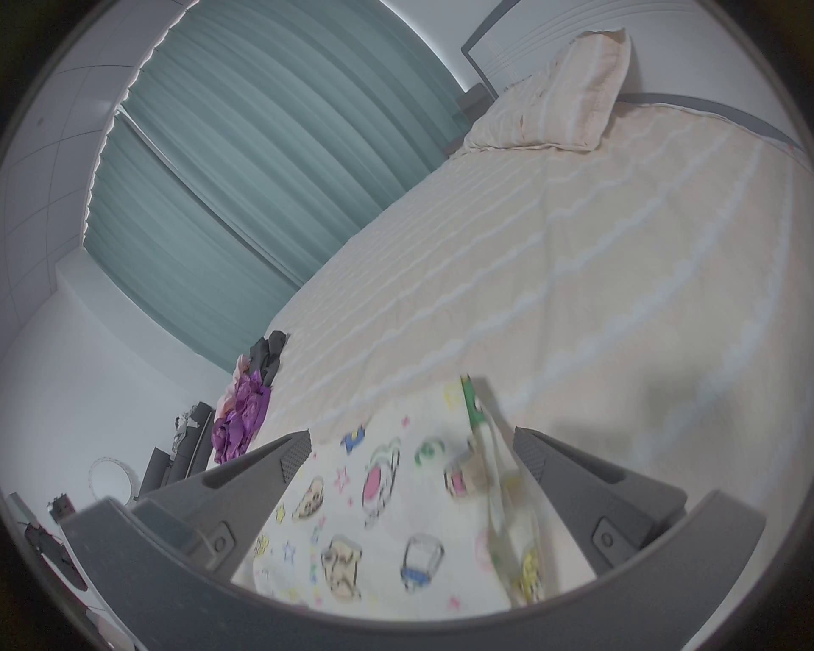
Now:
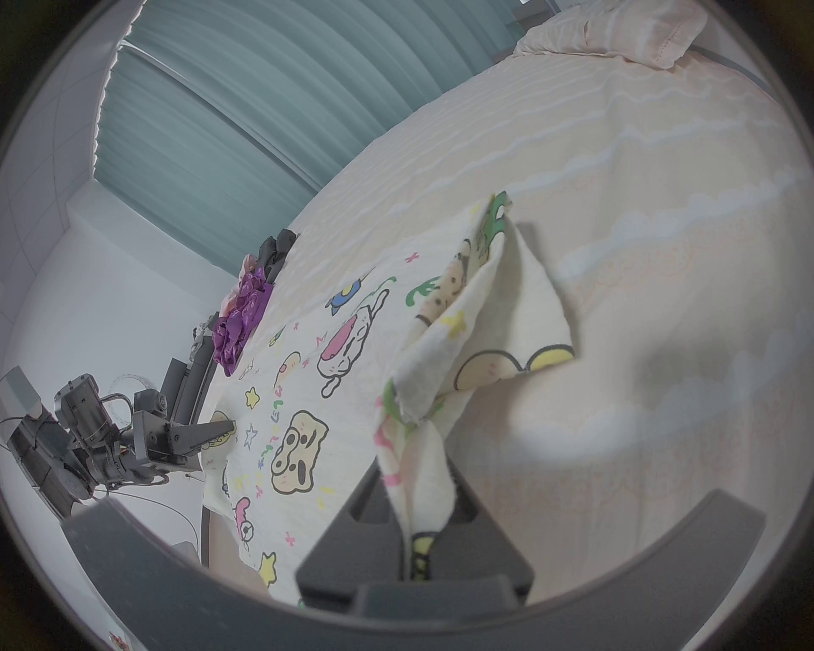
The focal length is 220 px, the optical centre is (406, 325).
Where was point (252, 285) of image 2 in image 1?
[249, 388]
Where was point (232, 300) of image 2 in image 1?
[228, 401]
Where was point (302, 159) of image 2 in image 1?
[282, 256]
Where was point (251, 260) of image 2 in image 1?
[244, 360]
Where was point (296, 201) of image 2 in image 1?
[277, 294]
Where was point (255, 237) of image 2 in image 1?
[236, 327]
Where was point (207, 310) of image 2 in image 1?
[190, 400]
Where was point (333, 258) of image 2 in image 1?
[336, 373]
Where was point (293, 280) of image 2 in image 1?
[295, 388]
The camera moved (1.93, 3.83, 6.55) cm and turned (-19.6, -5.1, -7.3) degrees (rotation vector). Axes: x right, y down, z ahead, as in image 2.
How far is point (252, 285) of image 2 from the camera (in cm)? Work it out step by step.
Match in image 1: (249, 388)
Lens distortion: too large to triangulate
Depth ≈ 49.5 cm
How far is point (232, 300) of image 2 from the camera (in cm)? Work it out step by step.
Match in image 1: (228, 401)
Lens distortion: too large to triangulate
Depth ≈ 55.7 cm
